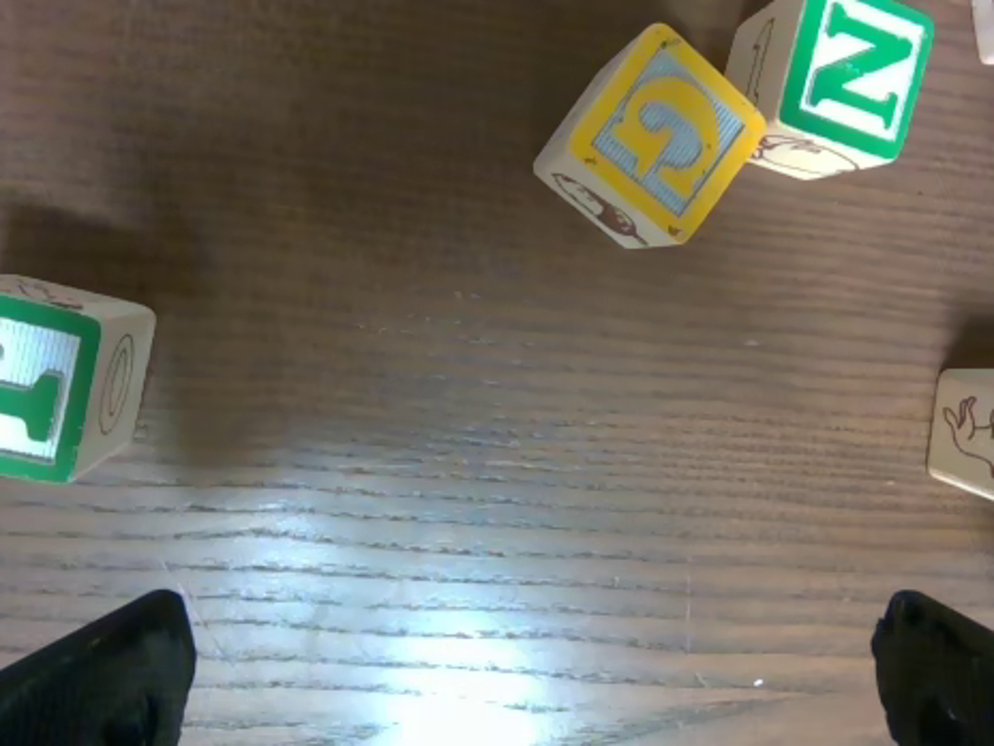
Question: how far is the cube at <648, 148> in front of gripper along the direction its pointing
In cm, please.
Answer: 6.5cm

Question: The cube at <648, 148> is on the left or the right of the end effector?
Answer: right

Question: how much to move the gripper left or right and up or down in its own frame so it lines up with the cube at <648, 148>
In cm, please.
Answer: right by 2.3cm, up by 5.5cm

